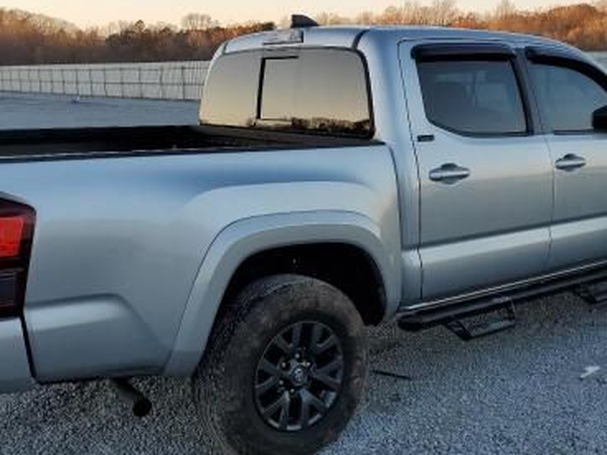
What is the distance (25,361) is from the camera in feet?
9.69

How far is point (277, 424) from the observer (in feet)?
11.7

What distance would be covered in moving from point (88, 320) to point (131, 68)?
164 ft

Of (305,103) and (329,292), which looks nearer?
(329,292)

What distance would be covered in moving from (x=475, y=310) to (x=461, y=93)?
3.82ft

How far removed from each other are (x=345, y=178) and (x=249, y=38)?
1592 millimetres

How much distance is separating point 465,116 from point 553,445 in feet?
5.72

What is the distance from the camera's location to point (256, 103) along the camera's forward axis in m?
4.85

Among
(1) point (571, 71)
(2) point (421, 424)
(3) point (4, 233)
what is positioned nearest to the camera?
(3) point (4, 233)

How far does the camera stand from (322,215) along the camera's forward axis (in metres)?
3.60

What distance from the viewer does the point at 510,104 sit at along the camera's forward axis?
4629 millimetres

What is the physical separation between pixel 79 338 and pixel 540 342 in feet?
10.6

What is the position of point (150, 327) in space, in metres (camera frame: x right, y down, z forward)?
(-0.58, 0.38, 3.18)

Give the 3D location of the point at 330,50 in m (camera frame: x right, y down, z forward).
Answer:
(0.14, -0.91, 4.26)

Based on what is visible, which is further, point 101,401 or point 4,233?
point 101,401

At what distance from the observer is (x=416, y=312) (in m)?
4.16

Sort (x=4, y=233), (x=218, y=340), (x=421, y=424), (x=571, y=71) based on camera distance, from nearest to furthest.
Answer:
(x=4, y=233) < (x=218, y=340) < (x=421, y=424) < (x=571, y=71)

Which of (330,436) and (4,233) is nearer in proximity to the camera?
(4,233)

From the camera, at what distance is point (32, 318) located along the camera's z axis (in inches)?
116

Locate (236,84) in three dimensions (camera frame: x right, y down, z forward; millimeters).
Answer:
(-400, -859, 5021)

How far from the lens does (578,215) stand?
4873mm

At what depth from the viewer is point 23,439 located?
13.0ft

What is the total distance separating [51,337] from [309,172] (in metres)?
1.29
